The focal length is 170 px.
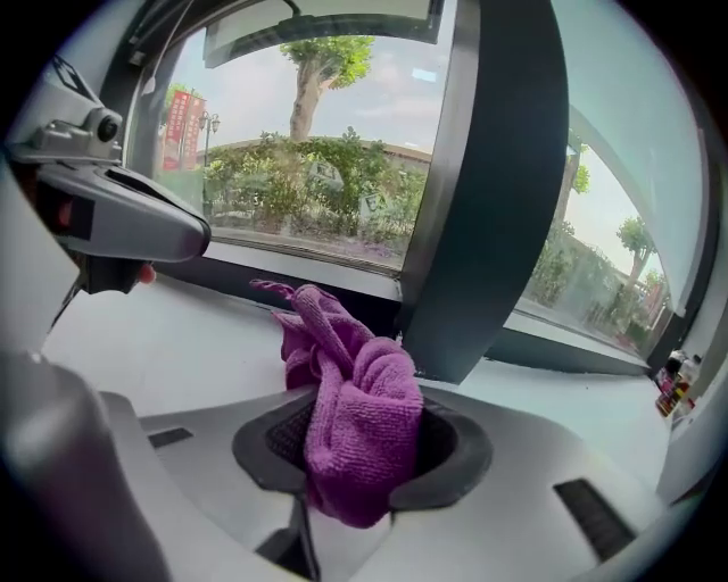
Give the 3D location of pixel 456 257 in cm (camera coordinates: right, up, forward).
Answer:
(5.9, 2.5, 10.0)

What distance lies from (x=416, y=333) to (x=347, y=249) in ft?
0.543

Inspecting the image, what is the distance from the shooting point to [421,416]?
6.8cm

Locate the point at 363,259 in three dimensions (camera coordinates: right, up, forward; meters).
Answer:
(-0.001, 0.053, 0.247)

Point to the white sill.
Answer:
[172, 342]

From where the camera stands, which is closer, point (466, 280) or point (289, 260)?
point (466, 280)

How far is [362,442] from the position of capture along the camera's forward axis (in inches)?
2.43

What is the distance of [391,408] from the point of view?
6.6 centimetres

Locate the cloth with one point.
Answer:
[355,415]

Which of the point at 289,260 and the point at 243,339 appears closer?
the point at 243,339

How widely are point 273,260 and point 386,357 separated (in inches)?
7.39

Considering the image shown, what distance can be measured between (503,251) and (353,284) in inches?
5.51

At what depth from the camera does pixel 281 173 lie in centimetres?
21.1

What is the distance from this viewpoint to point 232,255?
0.197 meters

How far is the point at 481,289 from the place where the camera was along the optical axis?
0.106 metres

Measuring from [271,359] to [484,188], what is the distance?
205 mm

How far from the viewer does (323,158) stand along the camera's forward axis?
0.197 metres

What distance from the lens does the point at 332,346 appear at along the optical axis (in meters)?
0.102

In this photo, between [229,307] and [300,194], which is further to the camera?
[300,194]
